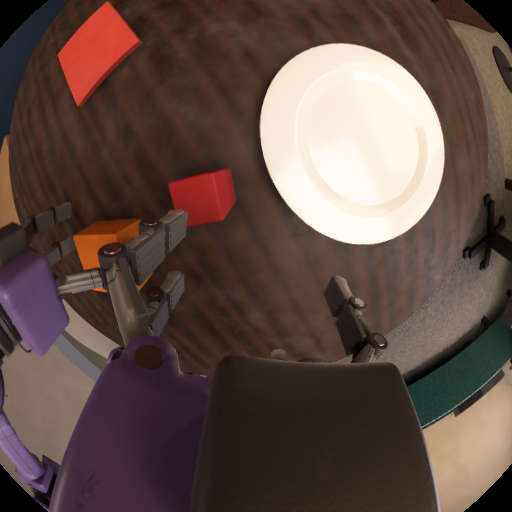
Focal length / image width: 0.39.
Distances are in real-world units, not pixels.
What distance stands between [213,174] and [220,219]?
0.036m

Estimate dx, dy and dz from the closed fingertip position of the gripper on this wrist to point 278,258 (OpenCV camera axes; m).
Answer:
(0.028, -0.010, 0.106)

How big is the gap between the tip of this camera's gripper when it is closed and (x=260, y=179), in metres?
0.117

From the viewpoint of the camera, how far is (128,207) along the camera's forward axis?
0.231m

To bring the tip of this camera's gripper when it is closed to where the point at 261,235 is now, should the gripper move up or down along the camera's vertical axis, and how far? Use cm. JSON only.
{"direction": "up", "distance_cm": 3.9}

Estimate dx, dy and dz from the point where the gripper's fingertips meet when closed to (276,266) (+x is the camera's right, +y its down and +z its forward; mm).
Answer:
(26, 0, 111)

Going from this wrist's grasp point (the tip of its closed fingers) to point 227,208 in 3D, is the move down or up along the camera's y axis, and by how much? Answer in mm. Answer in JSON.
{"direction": "up", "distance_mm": 56}

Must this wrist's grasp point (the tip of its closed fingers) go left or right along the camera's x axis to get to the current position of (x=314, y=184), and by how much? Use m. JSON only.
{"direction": "right", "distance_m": 0.063}

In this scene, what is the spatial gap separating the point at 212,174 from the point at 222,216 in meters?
0.034

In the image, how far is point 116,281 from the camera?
0.206 feet

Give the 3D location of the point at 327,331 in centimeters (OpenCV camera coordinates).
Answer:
(12.8, 13.6, 32.4)

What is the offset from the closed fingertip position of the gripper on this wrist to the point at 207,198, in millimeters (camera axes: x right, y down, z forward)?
(-40, -58, -7)

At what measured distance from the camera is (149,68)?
0.467 feet

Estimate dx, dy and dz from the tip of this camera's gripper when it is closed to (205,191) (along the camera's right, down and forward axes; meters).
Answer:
(-0.041, -0.063, -0.009)

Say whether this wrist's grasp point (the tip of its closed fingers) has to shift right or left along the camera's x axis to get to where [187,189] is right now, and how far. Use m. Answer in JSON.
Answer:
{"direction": "left", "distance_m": 0.056}

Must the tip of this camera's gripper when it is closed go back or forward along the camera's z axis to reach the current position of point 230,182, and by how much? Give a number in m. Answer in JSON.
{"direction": "forward", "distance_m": 0.046}

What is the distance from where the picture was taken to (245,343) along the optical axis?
0.343m

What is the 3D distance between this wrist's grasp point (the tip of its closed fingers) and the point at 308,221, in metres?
0.105

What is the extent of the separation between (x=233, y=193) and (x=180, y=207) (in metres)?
0.076

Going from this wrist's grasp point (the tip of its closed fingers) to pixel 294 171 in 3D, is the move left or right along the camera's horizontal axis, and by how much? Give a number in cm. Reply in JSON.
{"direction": "right", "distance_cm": 3.9}
